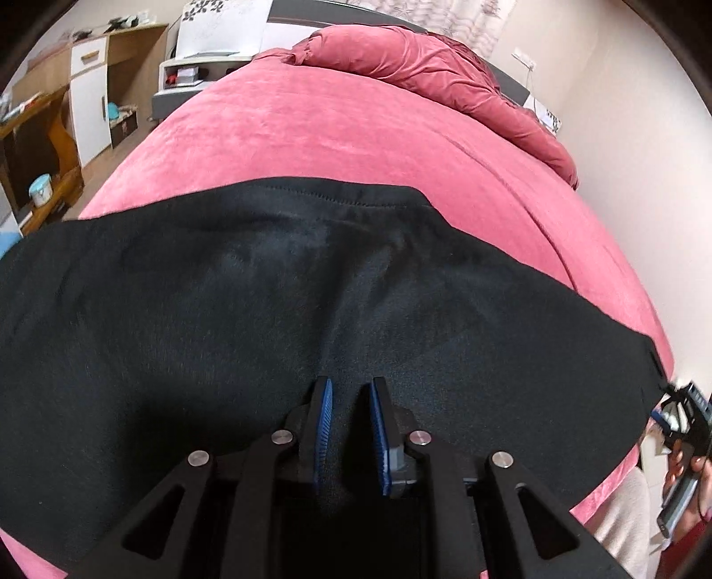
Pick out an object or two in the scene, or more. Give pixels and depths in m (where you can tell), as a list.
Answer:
- pink bed (334, 129): 0.309 m
- pink rolled duvet (423, 67)

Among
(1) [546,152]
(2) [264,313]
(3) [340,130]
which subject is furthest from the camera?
(1) [546,152]

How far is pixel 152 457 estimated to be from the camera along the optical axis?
3.28 inches

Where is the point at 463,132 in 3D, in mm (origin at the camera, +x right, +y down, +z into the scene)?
(290, -458, 559)

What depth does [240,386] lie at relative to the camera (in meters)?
0.112

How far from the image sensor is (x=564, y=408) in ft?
0.481

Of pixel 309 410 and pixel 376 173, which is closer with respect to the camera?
pixel 309 410

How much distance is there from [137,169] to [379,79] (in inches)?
38.67

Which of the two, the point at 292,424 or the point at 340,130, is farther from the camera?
the point at 340,130

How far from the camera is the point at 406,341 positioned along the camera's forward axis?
14.4 cm

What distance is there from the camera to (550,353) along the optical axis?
6.65 inches

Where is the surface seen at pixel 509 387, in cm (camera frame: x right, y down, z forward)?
(9.8, 4.8, 14.5)

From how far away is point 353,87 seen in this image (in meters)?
0.552

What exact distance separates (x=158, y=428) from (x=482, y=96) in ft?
4.577

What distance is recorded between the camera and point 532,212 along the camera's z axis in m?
0.369

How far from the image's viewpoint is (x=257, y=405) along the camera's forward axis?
0.361ft

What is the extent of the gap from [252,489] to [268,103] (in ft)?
1.582

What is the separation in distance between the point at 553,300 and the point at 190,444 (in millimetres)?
284
